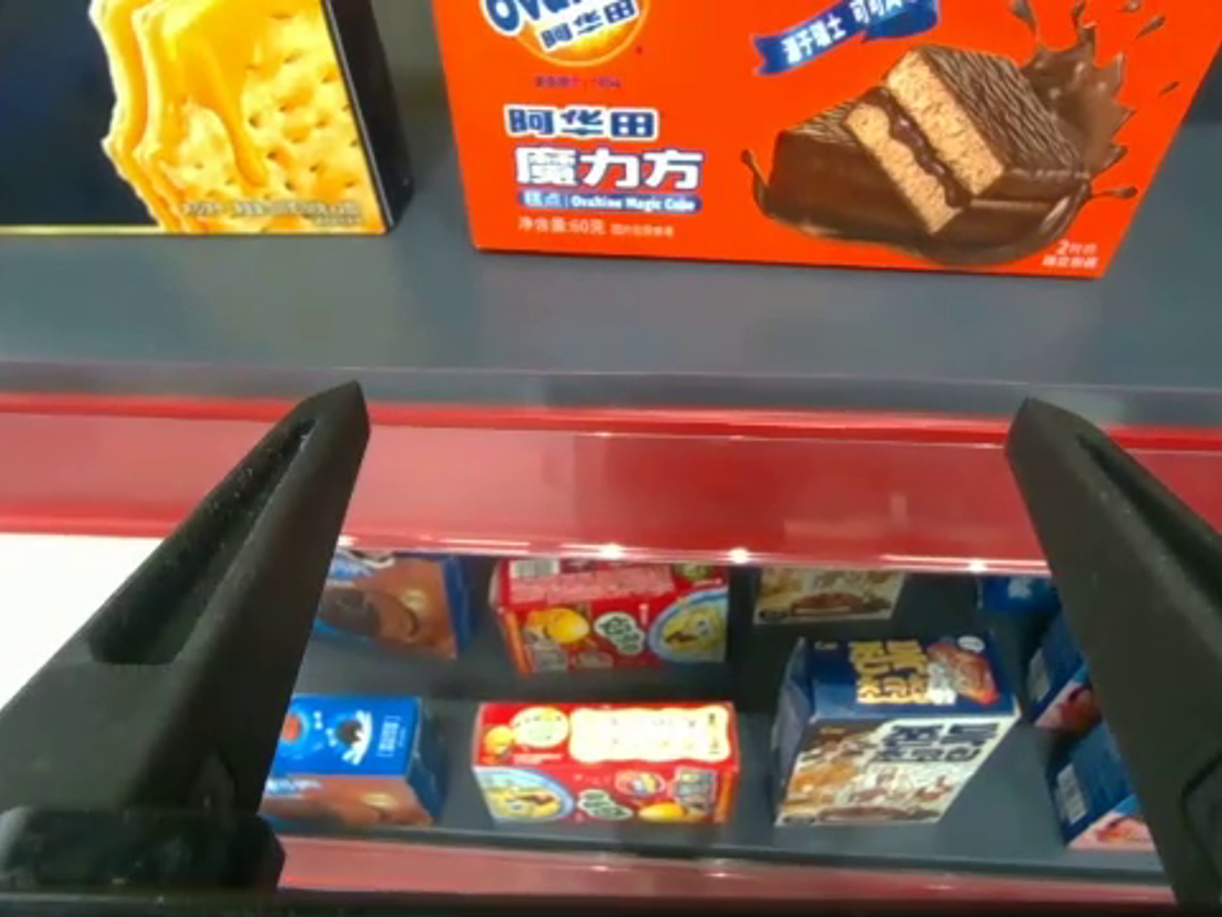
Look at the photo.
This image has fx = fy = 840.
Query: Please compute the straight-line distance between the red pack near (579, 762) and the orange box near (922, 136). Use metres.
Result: 0.369 metres
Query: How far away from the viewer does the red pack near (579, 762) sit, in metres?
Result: 0.468 metres or so.
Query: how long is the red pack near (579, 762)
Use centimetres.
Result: It's 14.7 centimetres long.
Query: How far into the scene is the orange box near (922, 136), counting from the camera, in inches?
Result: Around 8.5 inches.
